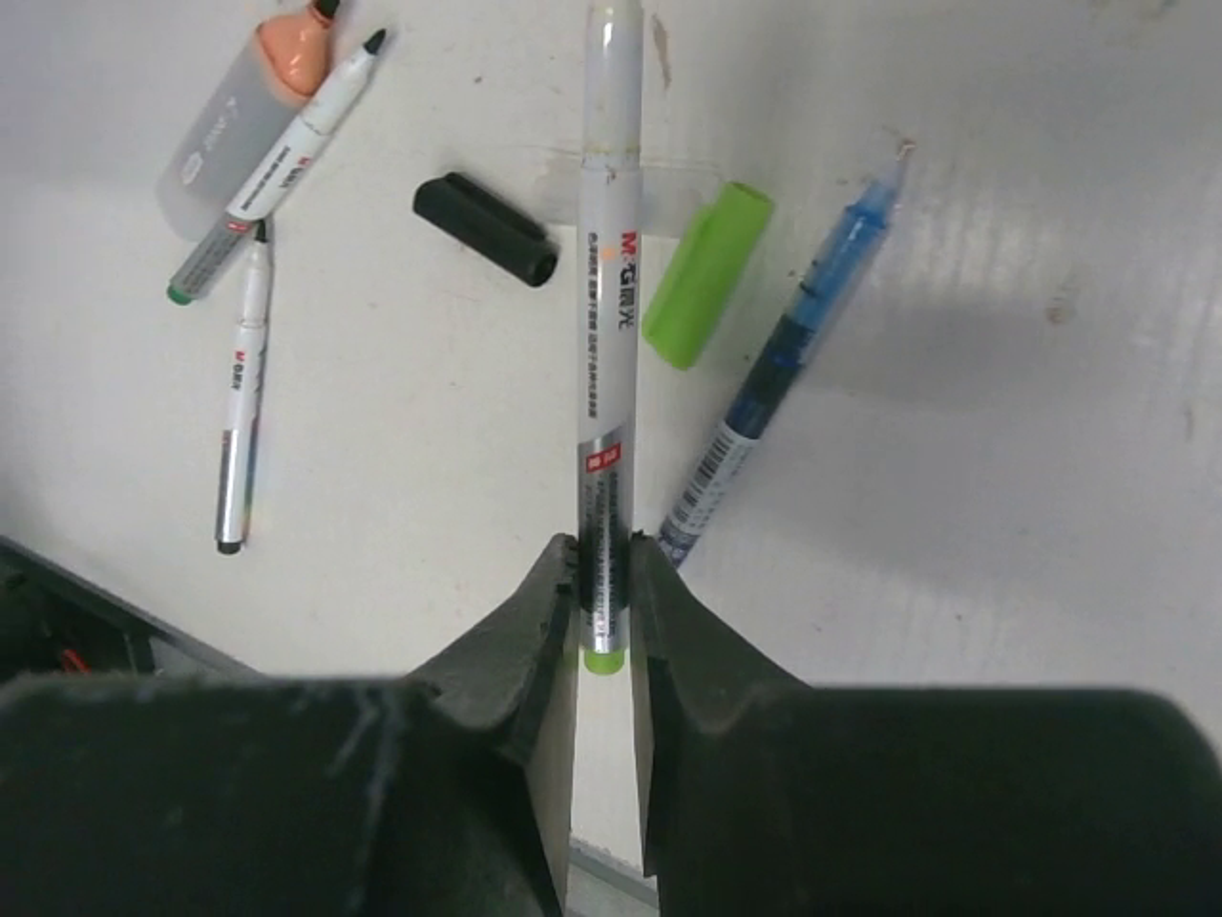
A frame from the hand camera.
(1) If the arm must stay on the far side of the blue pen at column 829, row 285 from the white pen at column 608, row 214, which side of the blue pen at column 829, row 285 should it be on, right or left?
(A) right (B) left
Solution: A
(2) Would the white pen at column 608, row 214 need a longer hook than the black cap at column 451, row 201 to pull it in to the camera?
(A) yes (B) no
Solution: B
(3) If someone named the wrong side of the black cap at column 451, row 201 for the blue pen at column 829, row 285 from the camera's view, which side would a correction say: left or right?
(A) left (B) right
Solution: B
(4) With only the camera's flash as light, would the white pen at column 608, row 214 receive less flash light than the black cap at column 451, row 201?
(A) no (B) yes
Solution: A
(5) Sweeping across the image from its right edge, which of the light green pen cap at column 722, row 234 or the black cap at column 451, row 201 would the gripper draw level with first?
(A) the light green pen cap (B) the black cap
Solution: A
